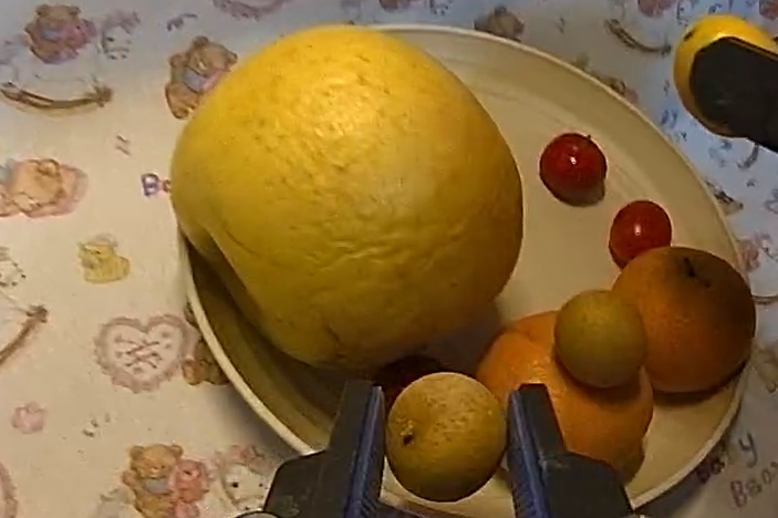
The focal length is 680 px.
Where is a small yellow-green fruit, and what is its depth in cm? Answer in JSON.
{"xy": [446, 436], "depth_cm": 10.9}
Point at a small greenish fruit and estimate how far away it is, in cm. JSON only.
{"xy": [602, 337], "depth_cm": 15.5}
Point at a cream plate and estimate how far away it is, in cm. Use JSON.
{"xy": [539, 85], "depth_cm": 27.8}
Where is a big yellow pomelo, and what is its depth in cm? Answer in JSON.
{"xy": [348, 196], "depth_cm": 13.6}
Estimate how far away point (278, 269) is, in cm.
14.0
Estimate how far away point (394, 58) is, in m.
0.149
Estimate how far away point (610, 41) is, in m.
0.313
